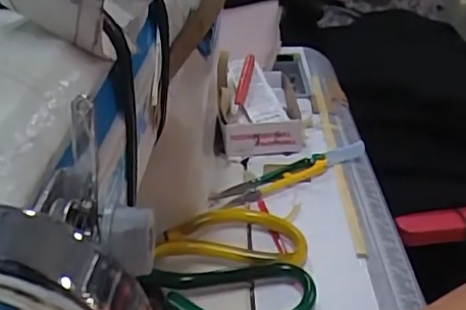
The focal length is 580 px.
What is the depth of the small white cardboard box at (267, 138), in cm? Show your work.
Edge pixels: (223, 141), (304, 137)
Actual size ≈ 6.9 cm
Size in pixels = √((304 - 223)² + (141 - 137)²) = 81 px
Distance from the camera = focal length × actual size / size in pixels = 580 × 6.9 / 81 = 49.4 cm
